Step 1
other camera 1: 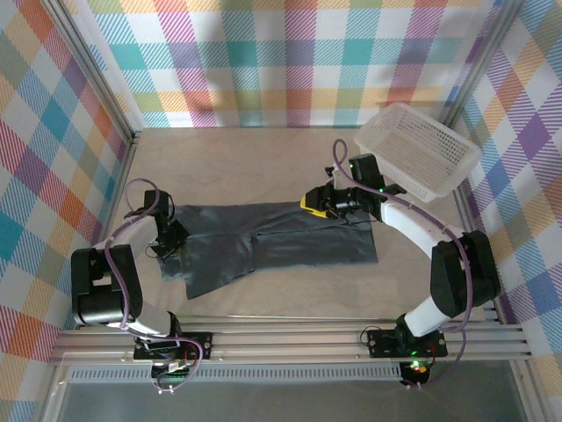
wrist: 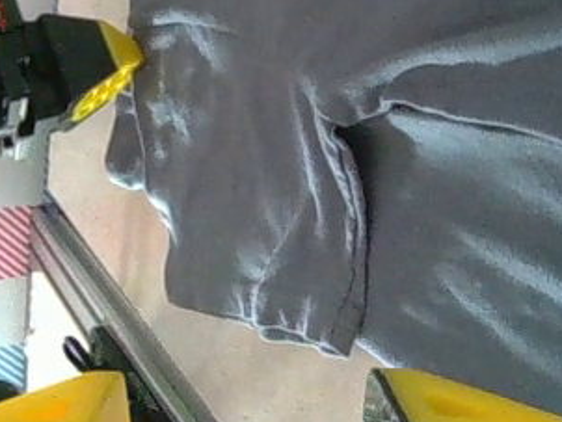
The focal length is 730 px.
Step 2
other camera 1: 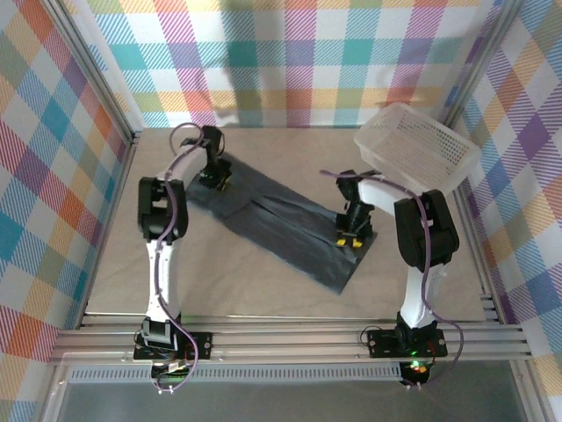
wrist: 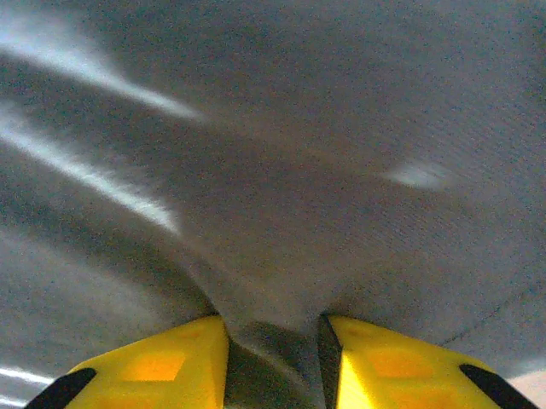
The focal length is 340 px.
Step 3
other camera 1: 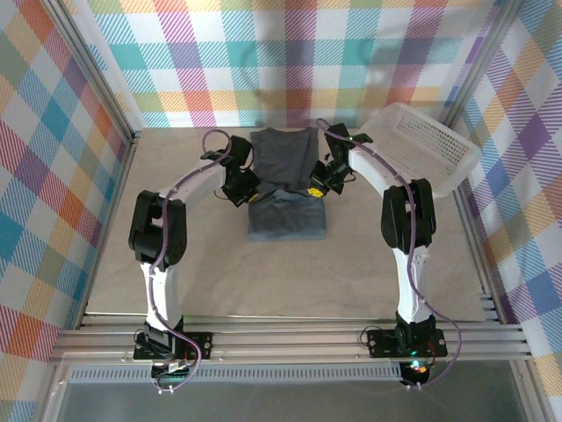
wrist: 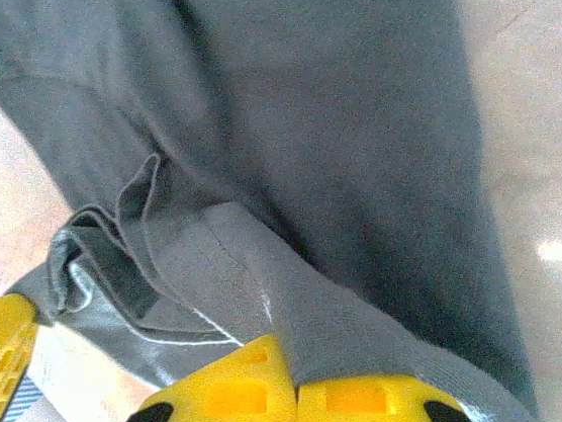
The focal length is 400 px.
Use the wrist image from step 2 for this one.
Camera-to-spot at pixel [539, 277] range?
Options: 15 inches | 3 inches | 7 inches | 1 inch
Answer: 3 inches
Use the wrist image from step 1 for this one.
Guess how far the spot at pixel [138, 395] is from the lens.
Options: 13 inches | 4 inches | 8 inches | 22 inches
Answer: 22 inches
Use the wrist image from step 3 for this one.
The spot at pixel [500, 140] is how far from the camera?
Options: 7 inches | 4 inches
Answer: 4 inches
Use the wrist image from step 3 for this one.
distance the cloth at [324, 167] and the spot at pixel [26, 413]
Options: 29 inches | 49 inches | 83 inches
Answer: 29 inches
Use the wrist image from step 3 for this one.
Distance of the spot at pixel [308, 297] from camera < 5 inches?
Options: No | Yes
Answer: Yes
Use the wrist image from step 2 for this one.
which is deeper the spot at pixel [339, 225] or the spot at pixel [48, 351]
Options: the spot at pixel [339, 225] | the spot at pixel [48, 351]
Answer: the spot at pixel [48, 351]
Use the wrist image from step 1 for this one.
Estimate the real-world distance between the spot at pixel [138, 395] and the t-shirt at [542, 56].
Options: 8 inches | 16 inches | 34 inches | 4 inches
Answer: 16 inches
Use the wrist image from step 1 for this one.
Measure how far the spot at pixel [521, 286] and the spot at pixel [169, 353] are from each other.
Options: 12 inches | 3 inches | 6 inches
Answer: 12 inches
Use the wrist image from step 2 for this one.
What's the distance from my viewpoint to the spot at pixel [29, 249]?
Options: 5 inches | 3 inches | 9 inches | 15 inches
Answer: 3 inches
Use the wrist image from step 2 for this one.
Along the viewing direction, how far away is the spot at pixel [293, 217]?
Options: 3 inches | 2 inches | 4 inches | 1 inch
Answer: 3 inches
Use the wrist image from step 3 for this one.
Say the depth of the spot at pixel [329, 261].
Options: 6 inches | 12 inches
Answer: 6 inches
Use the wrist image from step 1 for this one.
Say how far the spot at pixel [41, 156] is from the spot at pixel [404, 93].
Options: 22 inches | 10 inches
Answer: 22 inches
